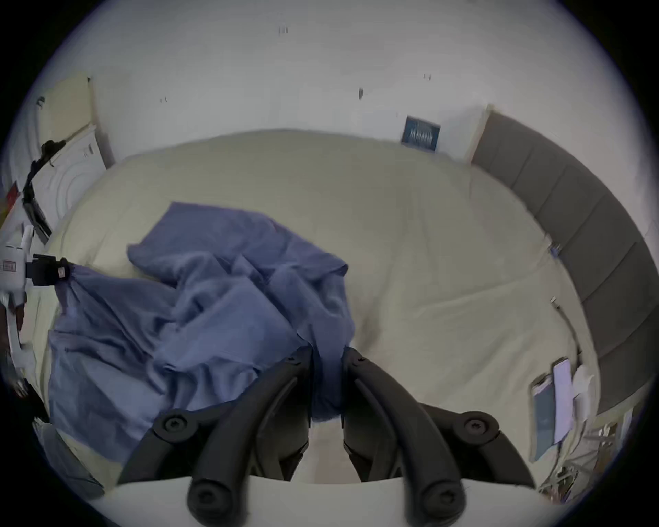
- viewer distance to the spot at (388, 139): 29.7 inches.
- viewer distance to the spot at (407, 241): 10.9 inches.
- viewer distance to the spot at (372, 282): 9.1 inches.
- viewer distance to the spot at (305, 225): 11.1 inches.
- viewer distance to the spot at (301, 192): 13.2 inches.
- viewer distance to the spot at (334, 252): 10.0 inches.
